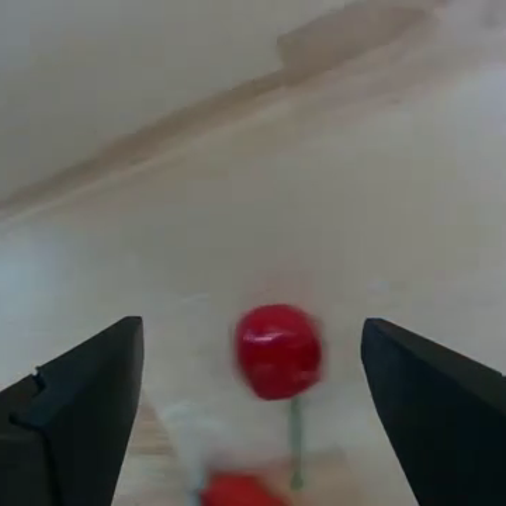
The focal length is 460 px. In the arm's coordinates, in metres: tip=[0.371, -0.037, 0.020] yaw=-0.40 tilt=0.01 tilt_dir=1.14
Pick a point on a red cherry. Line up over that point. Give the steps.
Red cherry: pixel (279, 349)
Where the gripper would land: (250, 306)
Error right in the picture ~ 0.007 m
Error up in the picture ~ -0.010 m
Picture right, in the arm's axes = (cos(yaw), sin(yaw)) = (cos(-0.40), sin(-0.40)) = (0.921, -0.389)
Picture up, in the arm's axes = (-sin(yaw), cos(yaw)) = (0.389, 0.921)
Move = error right * picture right + error up * picture up = 0.007 * (0.921, -0.389) + (-0.010) * (0.389, 0.921) = (0.003, -0.012) m
New position = tip + move = (0.371, -0.037) + (0.003, -0.012) = (0.374, -0.049) m
Distance to move = sqrt(0.003**2 + (-0.012)**2) = 0.012 m
Lined up before the move (within 0.02 m)? 0.012 < 0.02, so yes
